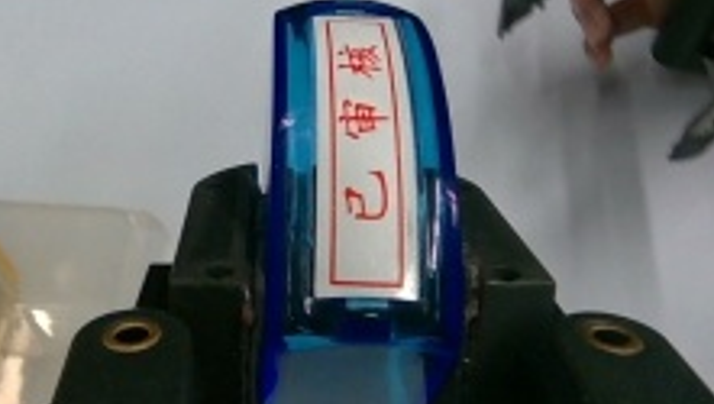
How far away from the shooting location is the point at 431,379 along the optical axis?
0.268 feet

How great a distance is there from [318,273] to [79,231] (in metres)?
0.197

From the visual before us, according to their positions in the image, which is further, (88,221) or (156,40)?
(156,40)

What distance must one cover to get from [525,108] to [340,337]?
0.356m

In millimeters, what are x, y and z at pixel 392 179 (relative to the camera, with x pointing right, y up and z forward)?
(3, 2, 75)

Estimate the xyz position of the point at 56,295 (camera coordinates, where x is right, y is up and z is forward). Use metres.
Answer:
(-0.132, -0.041, 0.293)

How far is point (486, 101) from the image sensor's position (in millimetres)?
410

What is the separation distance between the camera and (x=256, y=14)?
0.439 m

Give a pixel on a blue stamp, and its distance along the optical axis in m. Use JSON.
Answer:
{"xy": [357, 218], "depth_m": 0.072}

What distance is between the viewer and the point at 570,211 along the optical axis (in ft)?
1.229

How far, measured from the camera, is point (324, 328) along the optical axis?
0.237 ft

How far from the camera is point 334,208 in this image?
0.236 ft

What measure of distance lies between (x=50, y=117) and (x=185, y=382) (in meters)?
0.363

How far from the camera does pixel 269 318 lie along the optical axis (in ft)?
0.247

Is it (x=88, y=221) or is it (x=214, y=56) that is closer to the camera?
(x=88, y=221)

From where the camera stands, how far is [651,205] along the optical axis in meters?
0.381

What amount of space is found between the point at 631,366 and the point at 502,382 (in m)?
0.015

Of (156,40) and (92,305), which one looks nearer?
(92,305)
